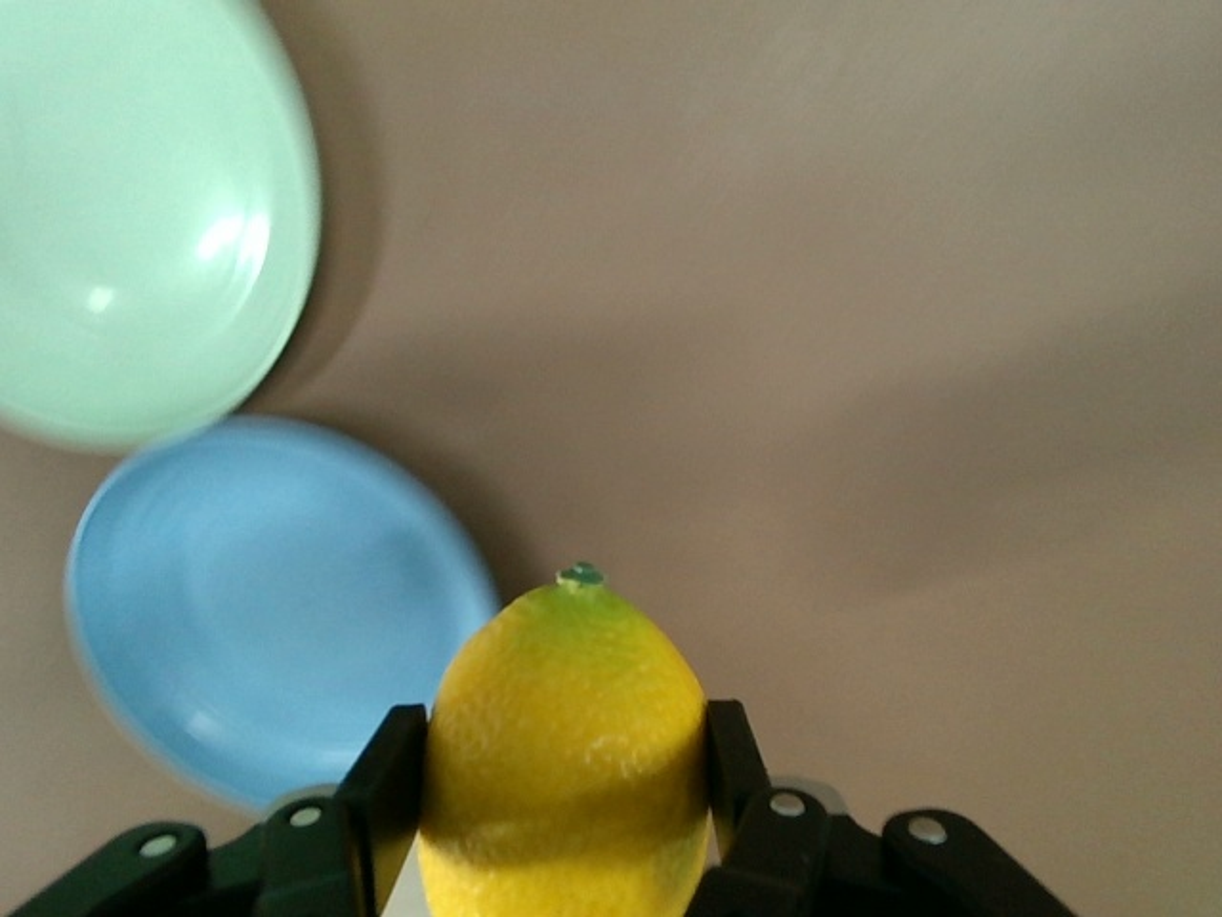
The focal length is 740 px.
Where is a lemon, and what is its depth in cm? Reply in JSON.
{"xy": [566, 797], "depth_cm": 12.6}
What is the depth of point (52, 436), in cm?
32.7
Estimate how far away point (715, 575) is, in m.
0.316
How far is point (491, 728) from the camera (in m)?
0.133
